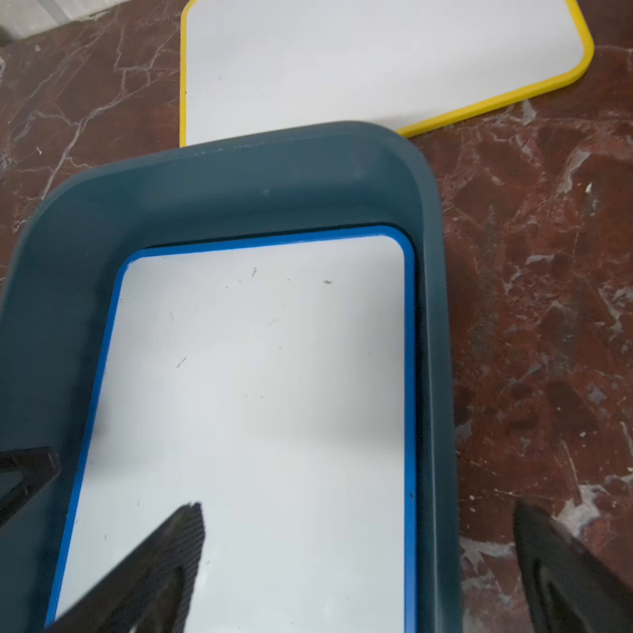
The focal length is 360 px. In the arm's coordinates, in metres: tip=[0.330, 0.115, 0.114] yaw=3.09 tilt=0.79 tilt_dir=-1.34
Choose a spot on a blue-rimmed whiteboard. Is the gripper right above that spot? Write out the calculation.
Blue-rimmed whiteboard: pixel (253, 410)
Going straight down, the gripper lands at: (405, 481)
Error right in the picture ≈ -0.086 m
Error up in the picture ≈ 0.033 m
Picture right, in the arm's axes = (cos(yaw), sin(yaw)) = (cos(3.09), sin(3.09)) = (-0.999, 0.052)
Picture up, in the arm's axes = (-sin(yaw), cos(yaw)) = (-0.052, -0.999)
Move = error right × picture right + error up × picture up = -0.086 × (-0.999, 0.052) + 0.033 × (-0.052, -0.999) = (0.084, -0.037) m
Target = tip + move = (0.330, 0.115) + (0.084, -0.037) = (0.414, 0.078) m
Distance to move = √(0.084² + (-0.037)²) = 0.092 m
Lined up (within 0.02 m)? 0.092 ≥ 0.02, so no
